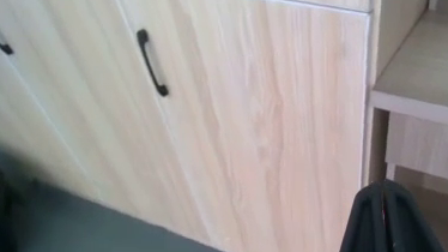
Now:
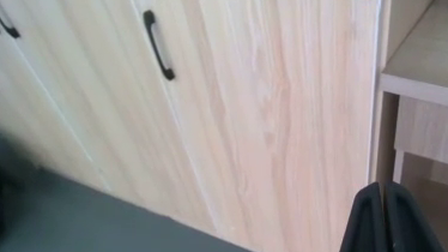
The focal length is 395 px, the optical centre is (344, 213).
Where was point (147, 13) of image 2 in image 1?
[141, 32]
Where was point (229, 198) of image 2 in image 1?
[224, 210]
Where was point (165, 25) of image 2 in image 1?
[159, 44]
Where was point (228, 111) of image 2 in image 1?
[221, 125]
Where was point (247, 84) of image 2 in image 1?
[240, 100]
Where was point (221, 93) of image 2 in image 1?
[214, 108]
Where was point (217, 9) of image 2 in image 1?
[209, 28]
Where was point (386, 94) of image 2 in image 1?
[376, 110]
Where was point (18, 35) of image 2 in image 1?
[11, 51]
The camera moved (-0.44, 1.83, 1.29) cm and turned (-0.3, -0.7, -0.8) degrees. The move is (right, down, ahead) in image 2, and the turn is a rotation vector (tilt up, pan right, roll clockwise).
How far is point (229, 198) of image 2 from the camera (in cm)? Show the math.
In image 1: (224, 210)
Lens distortion: small
With the camera's turn undone = (224, 210) rotated by (0.3, 0.7, 0.8) degrees = (229, 206)
Disparity in y = 206 - 198 = 8 px, too small to triangulate
Depth: about 90.4 cm
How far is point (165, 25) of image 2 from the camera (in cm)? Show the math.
In image 1: (159, 44)
Lens distortion: small
With the camera's turn undone = (159, 44) rotated by (0.3, 0.7, 0.8) degrees = (167, 40)
Disparity in y = 40 - 25 = 15 px
Pixels from centre = 40 - 213 = -173 px
Depth = (focal length * move down - pixels from centre * move ahead) / disparity = (395 * 1.83 - (-173) * 1.29) / 15 = (722.85 - (-223.17)) / 15 = 946.02 / 15 = 63.1 cm
